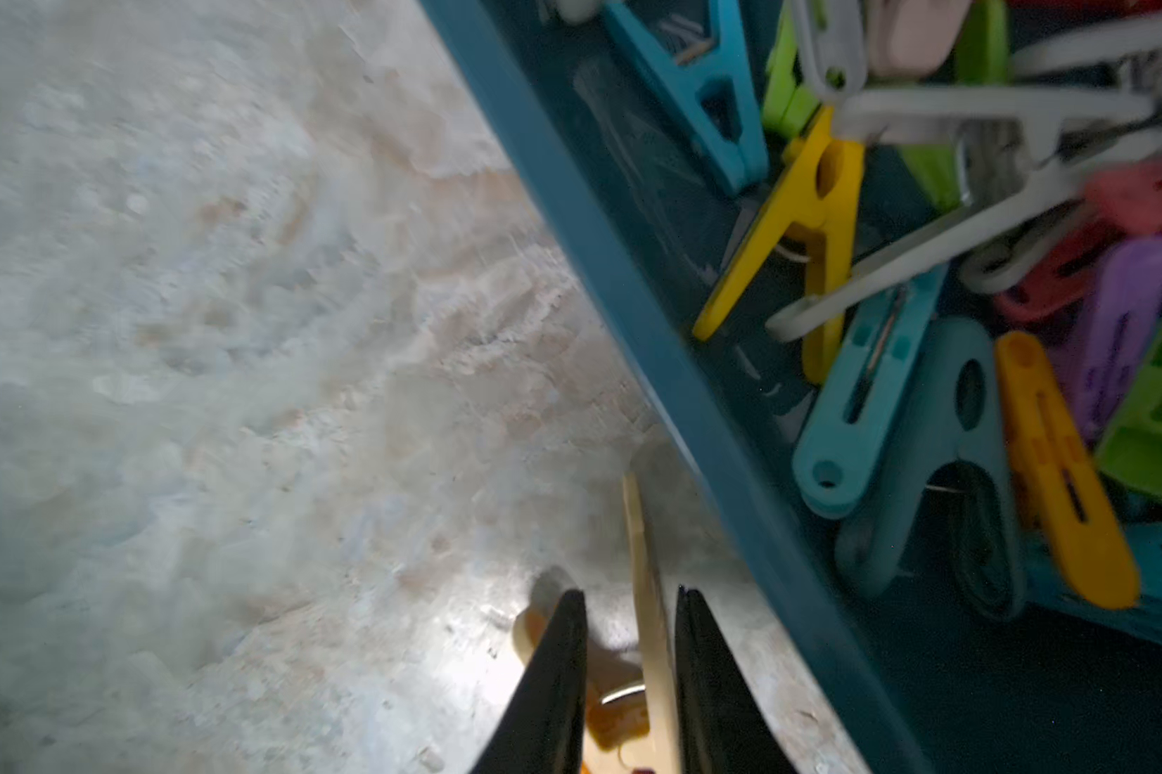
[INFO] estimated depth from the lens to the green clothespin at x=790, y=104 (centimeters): 10.3
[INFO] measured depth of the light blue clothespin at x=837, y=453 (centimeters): 9.3
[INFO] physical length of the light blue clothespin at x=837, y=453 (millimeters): 49
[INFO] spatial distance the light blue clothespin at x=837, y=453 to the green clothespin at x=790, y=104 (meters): 0.070
